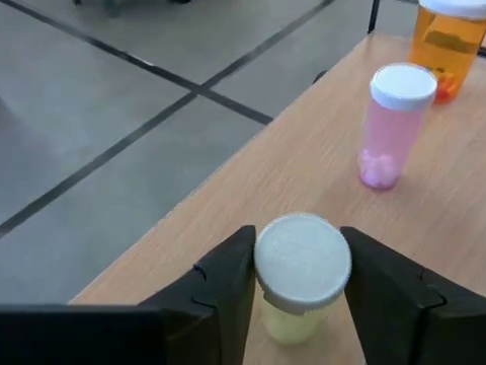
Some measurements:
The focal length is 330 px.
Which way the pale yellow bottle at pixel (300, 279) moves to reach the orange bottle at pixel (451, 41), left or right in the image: right.
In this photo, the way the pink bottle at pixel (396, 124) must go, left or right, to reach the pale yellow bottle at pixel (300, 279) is left.
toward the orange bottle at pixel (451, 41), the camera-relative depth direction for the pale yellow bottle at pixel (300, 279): farther
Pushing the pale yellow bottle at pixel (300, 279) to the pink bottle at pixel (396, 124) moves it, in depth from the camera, farther
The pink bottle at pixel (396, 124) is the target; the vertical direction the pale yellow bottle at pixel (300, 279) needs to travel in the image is up.
